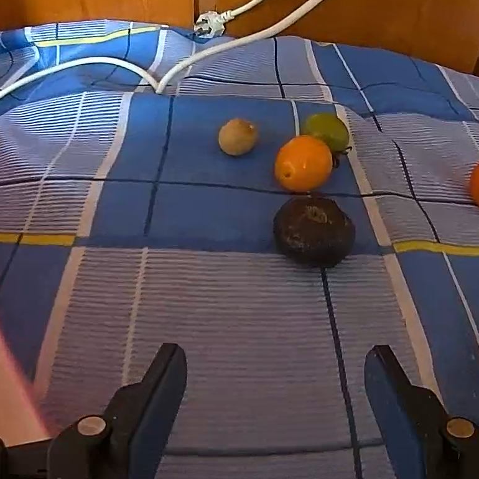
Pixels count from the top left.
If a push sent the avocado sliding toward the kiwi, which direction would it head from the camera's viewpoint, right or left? Left.
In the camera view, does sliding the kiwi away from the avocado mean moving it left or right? Left.
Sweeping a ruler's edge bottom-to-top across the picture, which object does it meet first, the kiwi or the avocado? The avocado.
